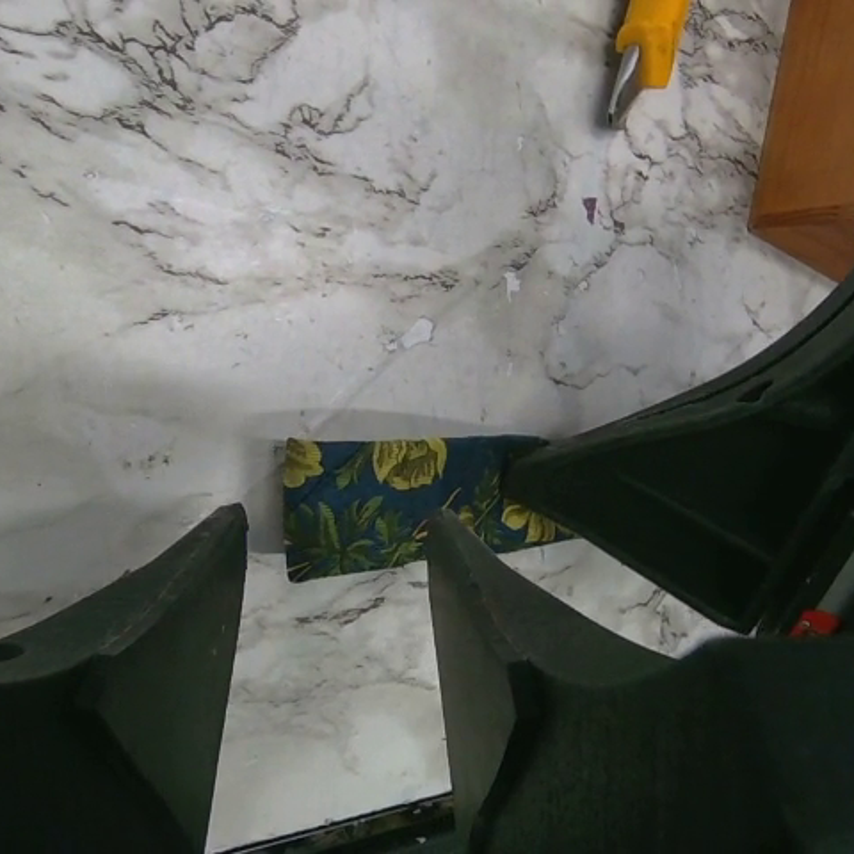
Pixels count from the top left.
(1) Which is more near to the fingers, the wooden tray near (821, 212) or the orange-yellow utility knife near (648, 40)? Tell me briefly.
Solution: It would be the orange-yellow utility knife.
